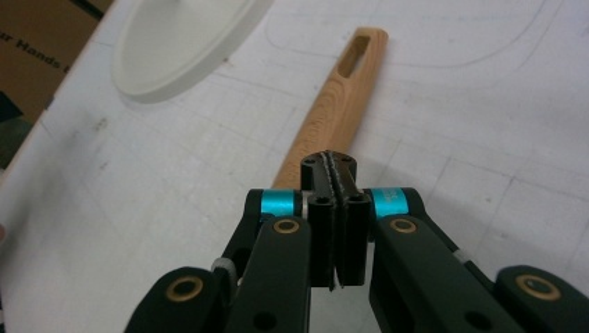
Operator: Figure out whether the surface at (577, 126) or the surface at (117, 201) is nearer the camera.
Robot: The surface at (577, 126).
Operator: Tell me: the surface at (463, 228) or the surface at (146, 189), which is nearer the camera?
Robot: The surface at (463, 228).
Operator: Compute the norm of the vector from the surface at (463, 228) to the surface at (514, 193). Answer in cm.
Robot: About 1.8 cm.
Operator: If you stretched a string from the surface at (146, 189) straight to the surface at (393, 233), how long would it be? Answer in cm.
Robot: About 17.9 cm.
